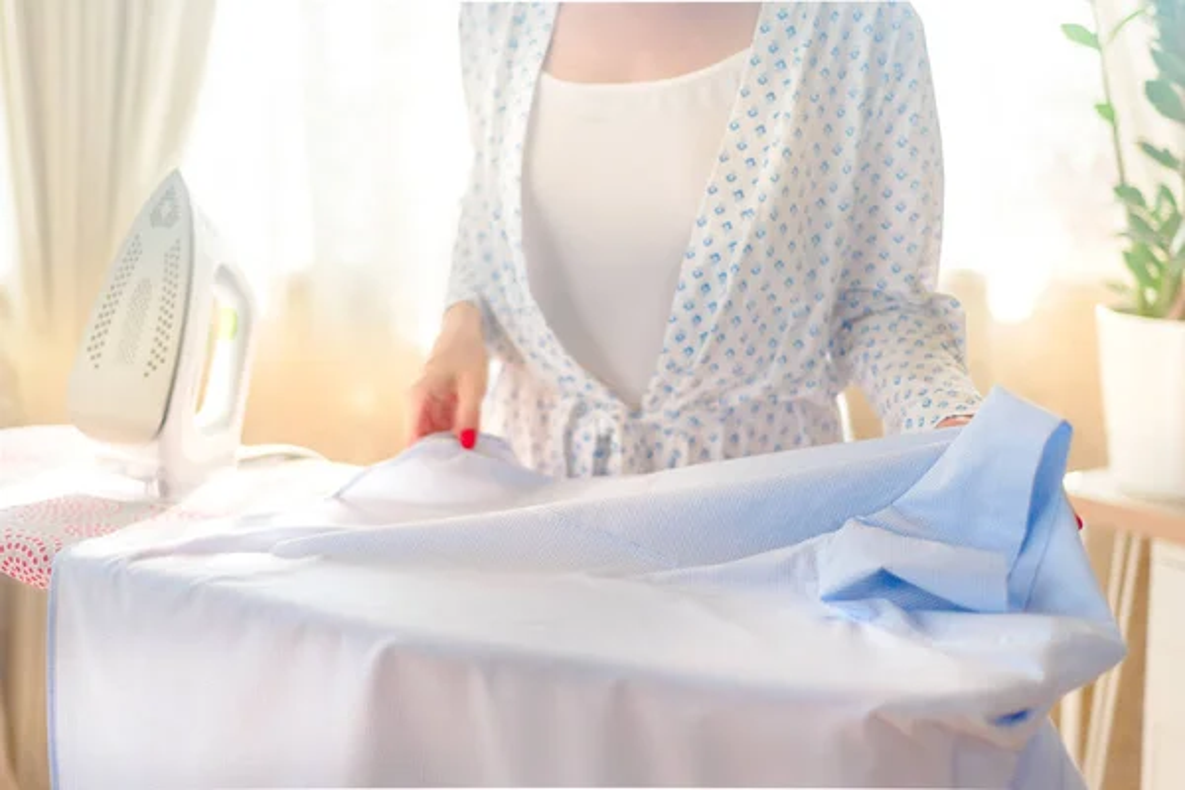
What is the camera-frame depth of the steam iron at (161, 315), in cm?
109.7
